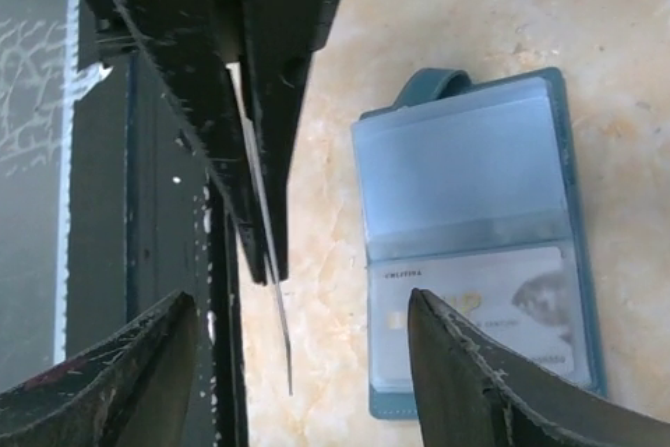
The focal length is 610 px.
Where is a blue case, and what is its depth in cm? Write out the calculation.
Position in the image: (462, 151)
Edges: (367, 250), (582, 223)
Apparent span = sqrt((582 - 367)**2 + (250 - 223)**2) = 217 px
True span ~ 9.9 cm
Depth = focal length * true span / apparent span = 610 * 9.9 / 217 = 27.8 cm
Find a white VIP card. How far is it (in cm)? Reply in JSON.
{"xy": [511, 288], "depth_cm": 26.3}
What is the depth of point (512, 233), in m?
0.271
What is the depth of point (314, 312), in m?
0.321
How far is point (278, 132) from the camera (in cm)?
17.0
